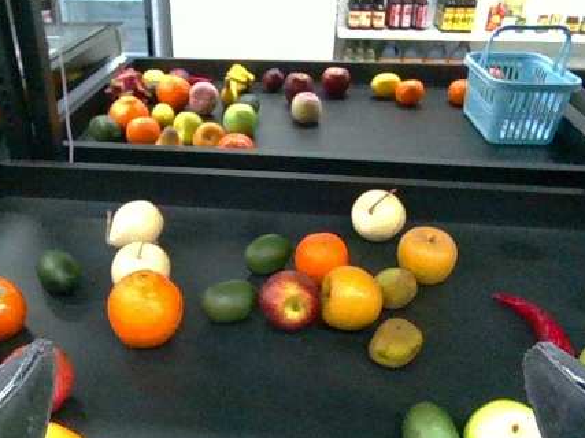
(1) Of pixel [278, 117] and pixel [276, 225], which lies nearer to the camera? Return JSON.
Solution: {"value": "pixel [276, 225]"}
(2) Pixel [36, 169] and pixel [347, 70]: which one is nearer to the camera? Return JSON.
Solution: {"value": "pixel [36, 169]"}
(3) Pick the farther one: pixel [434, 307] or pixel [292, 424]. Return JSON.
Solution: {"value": "pixel [434, 307]"}
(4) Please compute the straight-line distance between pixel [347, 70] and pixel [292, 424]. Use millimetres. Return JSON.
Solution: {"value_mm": 1511}
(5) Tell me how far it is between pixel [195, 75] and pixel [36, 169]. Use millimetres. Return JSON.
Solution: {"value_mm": 974}
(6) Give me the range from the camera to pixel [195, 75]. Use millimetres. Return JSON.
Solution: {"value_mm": 1870}
